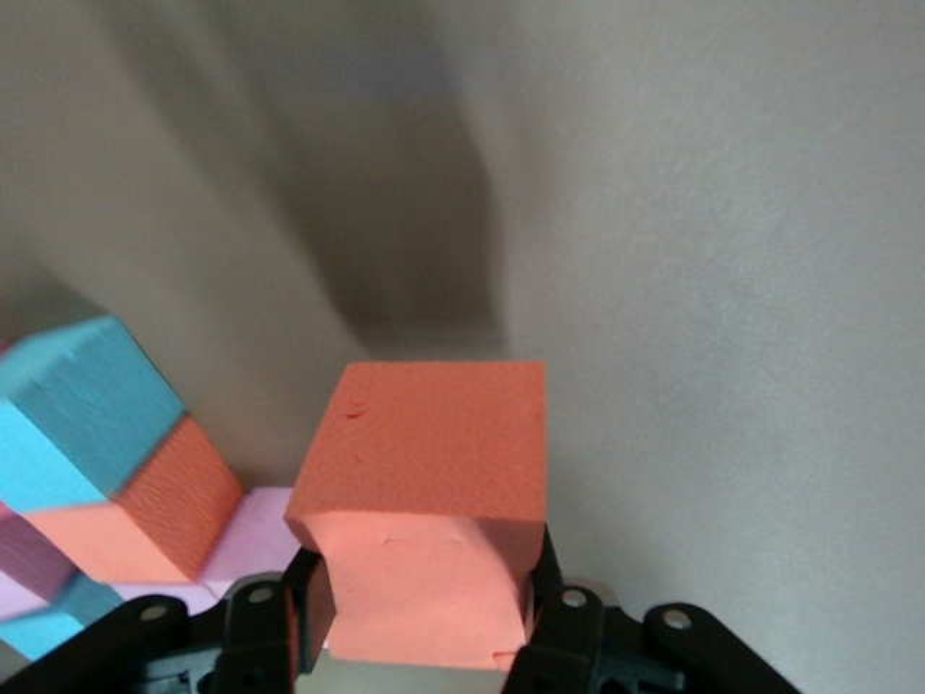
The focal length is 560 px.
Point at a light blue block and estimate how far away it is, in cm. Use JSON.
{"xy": [88, 408], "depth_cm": 23.9}
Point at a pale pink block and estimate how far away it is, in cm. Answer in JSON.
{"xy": [257, 542], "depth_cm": 28.6}
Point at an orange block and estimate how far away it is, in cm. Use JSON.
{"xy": [152, 535], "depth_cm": 26.0}
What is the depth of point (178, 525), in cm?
27.4
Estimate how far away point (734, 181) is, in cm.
18.3
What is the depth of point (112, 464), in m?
0.245
